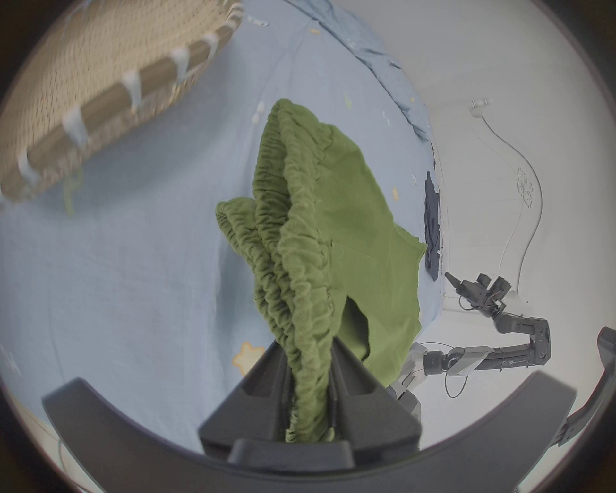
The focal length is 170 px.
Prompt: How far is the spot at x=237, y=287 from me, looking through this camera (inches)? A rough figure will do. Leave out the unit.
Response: 5

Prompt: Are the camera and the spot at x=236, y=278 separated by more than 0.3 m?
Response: Nope.

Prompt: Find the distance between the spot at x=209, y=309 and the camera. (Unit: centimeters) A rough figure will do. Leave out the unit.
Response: 12

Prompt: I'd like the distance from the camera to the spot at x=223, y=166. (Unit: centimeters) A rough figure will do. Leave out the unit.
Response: 13

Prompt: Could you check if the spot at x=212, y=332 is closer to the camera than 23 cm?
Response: Yep.

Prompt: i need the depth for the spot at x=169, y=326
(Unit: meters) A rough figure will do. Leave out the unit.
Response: 0.10

